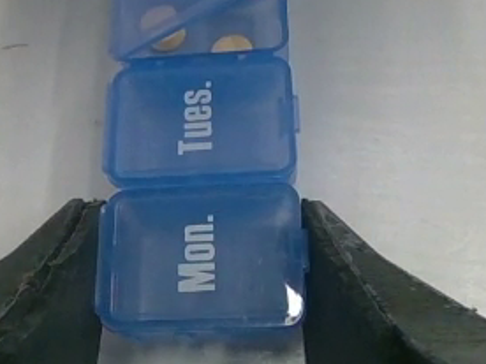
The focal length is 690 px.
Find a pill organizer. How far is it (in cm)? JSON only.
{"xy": [205, 259], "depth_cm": 13.0}
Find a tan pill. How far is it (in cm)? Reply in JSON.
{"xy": [231, 41], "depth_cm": 14.7}
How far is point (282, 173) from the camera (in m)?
0.135
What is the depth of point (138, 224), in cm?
13.5
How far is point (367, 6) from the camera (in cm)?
17.5
